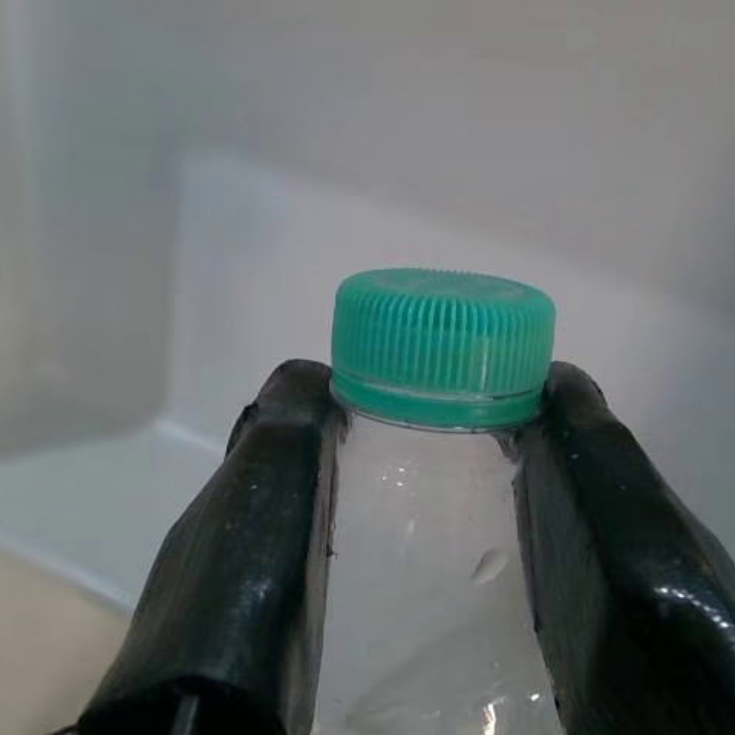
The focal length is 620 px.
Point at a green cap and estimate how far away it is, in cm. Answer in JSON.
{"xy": [437, 348], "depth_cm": 7.5}
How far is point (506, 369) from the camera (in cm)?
7.7
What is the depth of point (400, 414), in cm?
7.9
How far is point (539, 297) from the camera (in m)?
0.083
